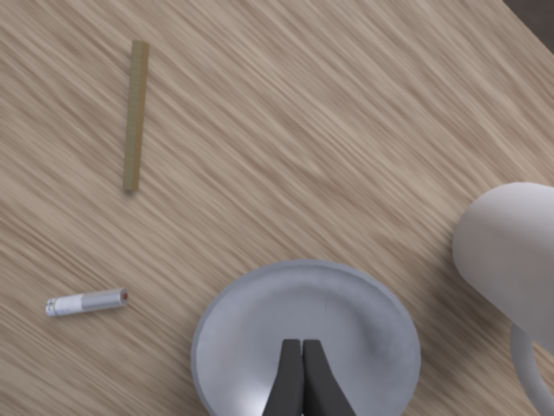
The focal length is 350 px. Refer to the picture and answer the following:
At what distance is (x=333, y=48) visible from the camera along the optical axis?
170 millimetres

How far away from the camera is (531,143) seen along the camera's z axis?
17.9 cm

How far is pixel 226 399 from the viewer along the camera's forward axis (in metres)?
0.197

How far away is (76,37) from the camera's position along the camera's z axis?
0.563ft

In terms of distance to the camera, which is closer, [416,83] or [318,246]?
[416,83]

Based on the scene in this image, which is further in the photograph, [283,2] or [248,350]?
[248,350]

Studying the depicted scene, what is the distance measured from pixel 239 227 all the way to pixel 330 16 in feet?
0.381

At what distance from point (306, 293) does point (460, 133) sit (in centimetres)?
11.9

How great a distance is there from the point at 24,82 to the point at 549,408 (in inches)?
11.63

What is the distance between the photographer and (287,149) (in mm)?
182

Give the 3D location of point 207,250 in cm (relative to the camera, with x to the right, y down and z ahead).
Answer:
(-4.0, 2.4, 19.7)

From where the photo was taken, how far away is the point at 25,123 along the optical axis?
0.182m

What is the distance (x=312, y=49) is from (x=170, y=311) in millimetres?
166

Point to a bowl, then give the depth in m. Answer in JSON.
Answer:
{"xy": [303, 309], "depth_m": 0.200}

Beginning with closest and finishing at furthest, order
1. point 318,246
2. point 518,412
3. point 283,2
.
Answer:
point 283,2 → point 318,246 → point 518,412

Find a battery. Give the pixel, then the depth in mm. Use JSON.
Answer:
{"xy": [86, 302], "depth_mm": 195}

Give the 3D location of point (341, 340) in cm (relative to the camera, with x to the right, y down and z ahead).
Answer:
(3.8, 7.8, 20.4)

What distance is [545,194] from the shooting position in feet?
0.515

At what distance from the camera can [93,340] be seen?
21.2cm
